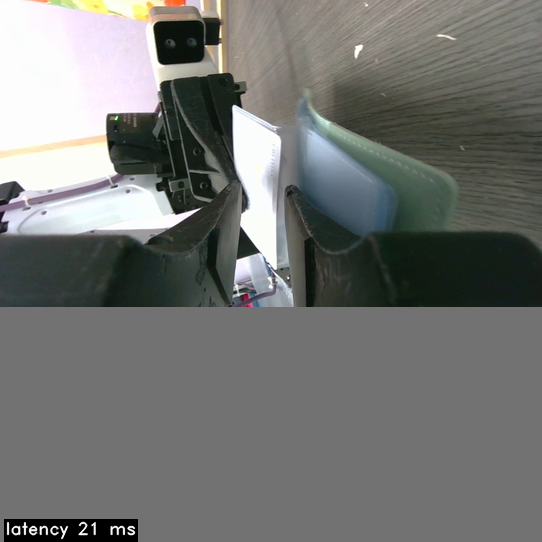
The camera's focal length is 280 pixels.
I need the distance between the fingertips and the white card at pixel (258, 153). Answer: 0.8 inches in a straight line.
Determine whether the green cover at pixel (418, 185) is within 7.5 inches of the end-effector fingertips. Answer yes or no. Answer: yes
